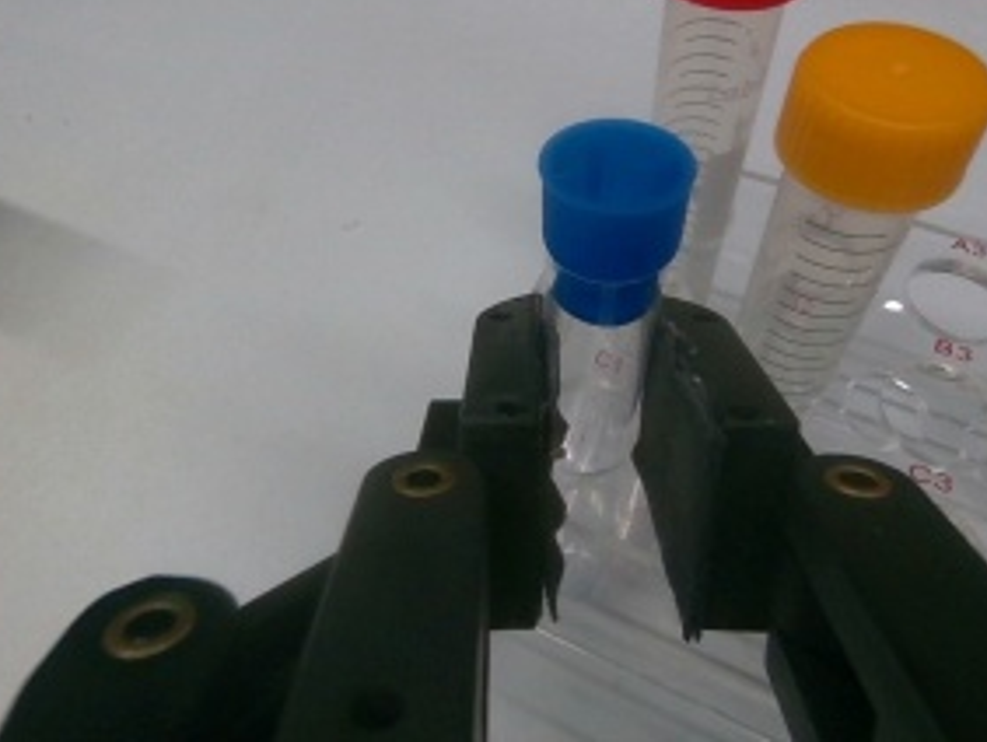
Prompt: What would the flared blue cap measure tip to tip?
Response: ~20 mm

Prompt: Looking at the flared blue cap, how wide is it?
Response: ~12 mm

